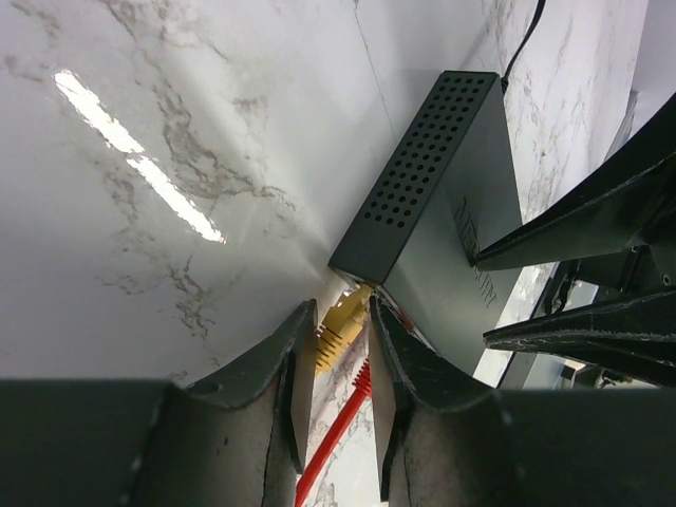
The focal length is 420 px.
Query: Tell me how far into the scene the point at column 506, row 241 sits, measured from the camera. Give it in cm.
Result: Close to 18.8 centimetres.
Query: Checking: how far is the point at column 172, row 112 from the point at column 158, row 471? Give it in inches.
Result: Around 3.2 inches.
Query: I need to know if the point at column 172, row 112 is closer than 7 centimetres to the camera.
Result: no
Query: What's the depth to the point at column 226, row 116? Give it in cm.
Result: 10.4 centimetres, roughly.
